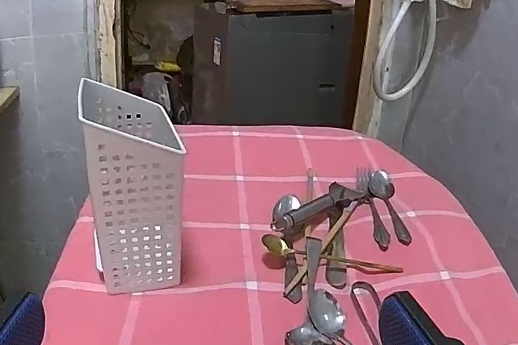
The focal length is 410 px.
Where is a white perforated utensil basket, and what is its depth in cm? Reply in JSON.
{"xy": [136, 152], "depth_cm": 28.7}
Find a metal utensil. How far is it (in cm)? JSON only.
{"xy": [381, 235], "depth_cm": 42.0}
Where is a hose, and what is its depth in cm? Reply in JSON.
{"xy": [432, 4], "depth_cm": 79.8}
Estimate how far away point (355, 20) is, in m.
1.076
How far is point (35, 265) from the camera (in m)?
1.141
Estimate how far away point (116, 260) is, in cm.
33.3
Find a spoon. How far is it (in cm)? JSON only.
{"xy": [381, 185], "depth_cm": 50.8}
